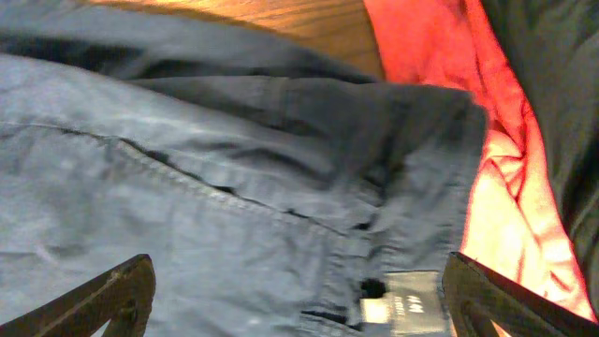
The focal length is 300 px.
- The coral-red cloth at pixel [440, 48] right of the gripper? Return a boolean.
= true
- By how much should the gripper move forward to bring its tips level with the coral-red cloth? Report lengths in mm. Number only.
= 130
- In the end effector frame, what up/down move lines me up with the coral-red cloth? Report lengths in mm.
= up: 61
